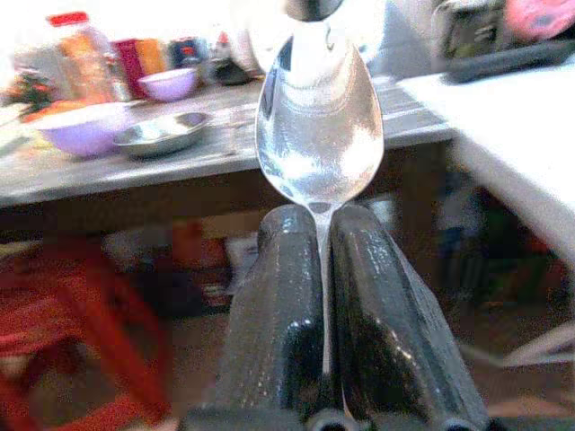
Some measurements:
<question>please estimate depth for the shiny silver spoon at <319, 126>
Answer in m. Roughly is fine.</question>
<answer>0.11 meters.</answer>
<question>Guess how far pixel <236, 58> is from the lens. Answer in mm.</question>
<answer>988 millimeters.</answer>
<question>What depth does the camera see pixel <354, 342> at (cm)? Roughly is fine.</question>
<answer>6 centimeters.</answer>
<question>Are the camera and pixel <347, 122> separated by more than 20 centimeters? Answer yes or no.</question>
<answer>No.</answer>
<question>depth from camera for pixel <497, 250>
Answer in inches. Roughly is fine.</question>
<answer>36 inches.</answer>
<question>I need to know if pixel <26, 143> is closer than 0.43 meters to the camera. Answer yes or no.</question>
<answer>No.</answer>
